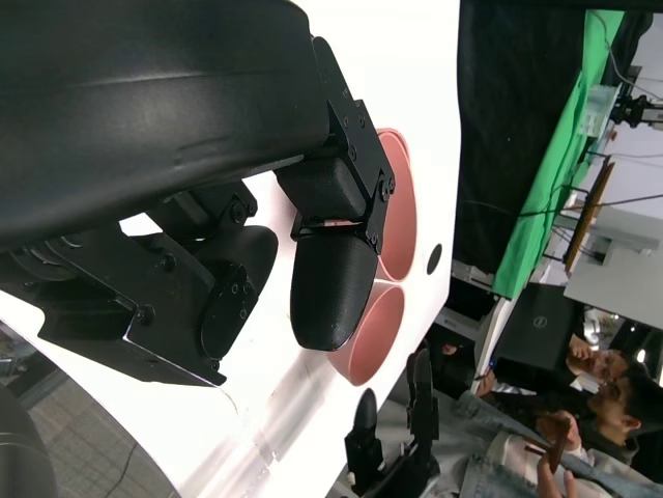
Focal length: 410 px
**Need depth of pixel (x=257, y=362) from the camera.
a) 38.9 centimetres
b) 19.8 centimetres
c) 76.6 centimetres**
a)

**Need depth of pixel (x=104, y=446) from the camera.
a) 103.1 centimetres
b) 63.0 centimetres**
a)

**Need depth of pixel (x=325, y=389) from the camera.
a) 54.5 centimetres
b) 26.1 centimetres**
a)

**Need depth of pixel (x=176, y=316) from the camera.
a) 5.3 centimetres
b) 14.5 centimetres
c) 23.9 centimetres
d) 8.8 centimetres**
d)

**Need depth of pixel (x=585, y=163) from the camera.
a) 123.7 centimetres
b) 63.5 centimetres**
a)

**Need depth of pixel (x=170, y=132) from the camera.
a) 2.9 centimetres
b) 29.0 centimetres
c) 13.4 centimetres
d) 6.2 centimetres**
d)

